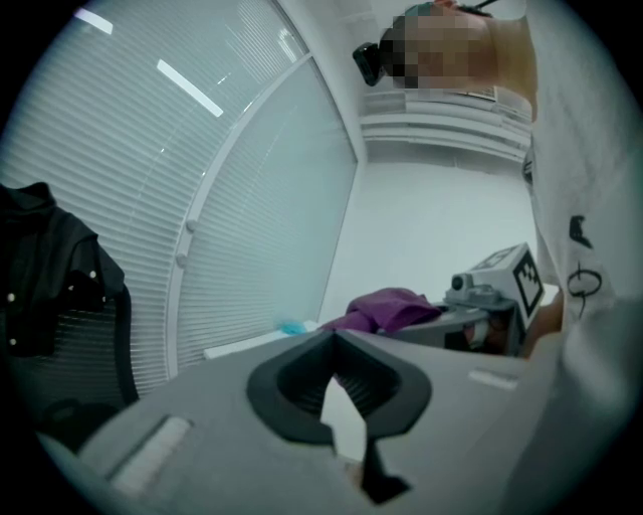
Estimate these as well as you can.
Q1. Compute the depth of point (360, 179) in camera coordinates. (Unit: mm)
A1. Approximately 1552 mm.

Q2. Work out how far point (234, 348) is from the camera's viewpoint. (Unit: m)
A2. 0.523 m.

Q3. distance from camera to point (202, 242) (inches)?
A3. It's roughly 17.0 in from the lens.

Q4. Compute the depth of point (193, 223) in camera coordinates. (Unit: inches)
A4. The depth is 14.9 in.

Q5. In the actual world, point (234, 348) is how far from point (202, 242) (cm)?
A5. approx 44.9 cm

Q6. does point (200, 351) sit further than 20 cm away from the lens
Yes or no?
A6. Yes.

